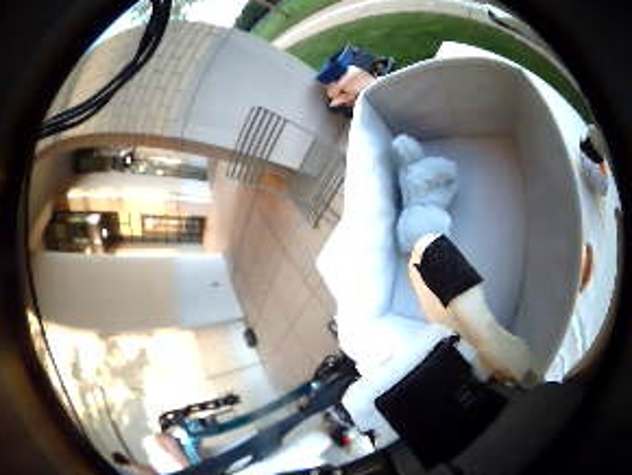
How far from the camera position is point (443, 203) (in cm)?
19.6

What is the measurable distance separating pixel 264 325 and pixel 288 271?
116.4cm

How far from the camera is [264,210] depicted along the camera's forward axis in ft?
7.772

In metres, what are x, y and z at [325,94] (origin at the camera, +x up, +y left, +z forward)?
(1.125, -0.072, 1.055)

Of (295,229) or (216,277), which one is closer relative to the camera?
(295,229)

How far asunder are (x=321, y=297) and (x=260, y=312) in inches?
56.53

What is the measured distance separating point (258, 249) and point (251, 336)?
1.643 m

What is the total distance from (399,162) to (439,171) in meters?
0.062

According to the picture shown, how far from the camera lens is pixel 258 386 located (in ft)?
6.891

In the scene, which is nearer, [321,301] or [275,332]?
[321,301]

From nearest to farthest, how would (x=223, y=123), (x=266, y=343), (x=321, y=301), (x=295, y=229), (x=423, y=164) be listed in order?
(x=423, y=164) → (x=223, y=123) → (x=321, y=301) → (x=295, y=229) → (x=266, y=343)

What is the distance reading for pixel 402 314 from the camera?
0.846 feet

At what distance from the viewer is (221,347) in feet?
7.703

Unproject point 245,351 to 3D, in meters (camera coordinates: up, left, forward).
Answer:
(-2.075, 1.300, 2.499)

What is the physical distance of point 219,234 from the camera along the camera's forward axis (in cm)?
435.1

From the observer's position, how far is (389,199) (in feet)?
0.771

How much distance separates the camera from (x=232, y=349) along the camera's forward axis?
2415 millimetres

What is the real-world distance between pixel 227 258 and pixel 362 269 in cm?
409.5

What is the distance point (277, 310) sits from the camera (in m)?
2.038

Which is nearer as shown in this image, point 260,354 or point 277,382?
point 277,382

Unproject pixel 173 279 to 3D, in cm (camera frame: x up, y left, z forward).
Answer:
(-88.7, 305.1, 279.4)

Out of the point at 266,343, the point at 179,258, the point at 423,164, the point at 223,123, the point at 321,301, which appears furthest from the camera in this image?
the point at 179,258

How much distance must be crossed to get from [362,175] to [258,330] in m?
3.006
